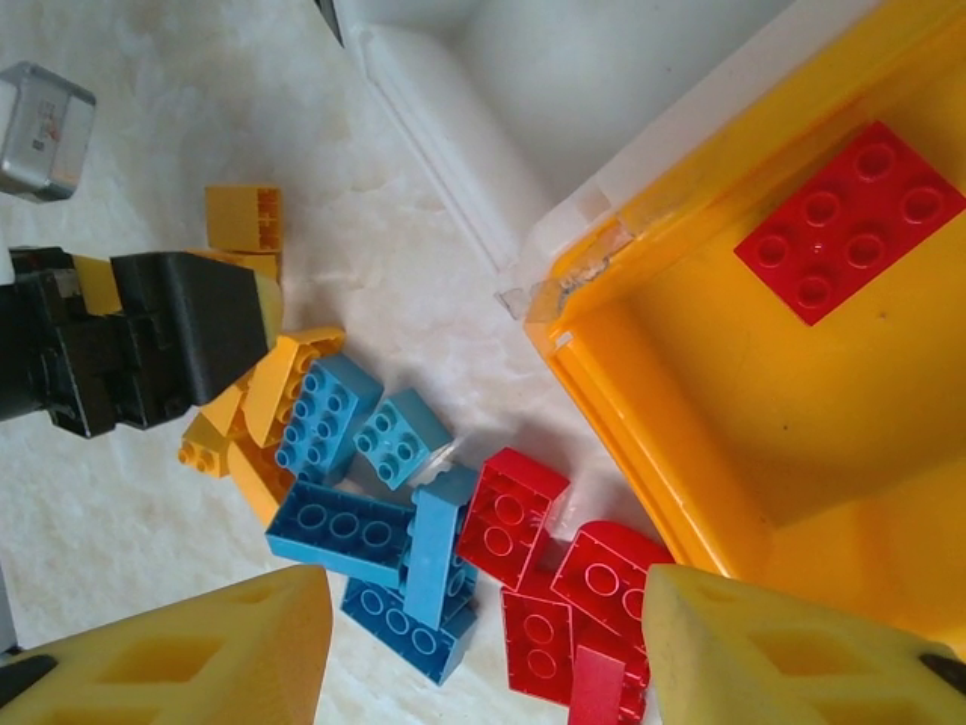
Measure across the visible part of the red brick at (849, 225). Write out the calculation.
Actual span ≈ 3.2 cm
Opposite edges: (807, 180), (887, 266)
Span in the image = √((887 - 807)² + (266 - 180)²) = 117 px
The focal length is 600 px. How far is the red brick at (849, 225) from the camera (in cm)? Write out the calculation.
Depth = focal length · actual span / span in the image = 600 · 3.2 / 117 = 16.4 cm
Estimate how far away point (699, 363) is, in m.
0.207
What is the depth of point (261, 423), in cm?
28.7
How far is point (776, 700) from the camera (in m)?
0.056
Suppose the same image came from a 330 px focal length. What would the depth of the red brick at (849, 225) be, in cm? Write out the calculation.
Depth = focal length · actual span / span in the image = 330 · 3.2 / 117 = 9.0 cm
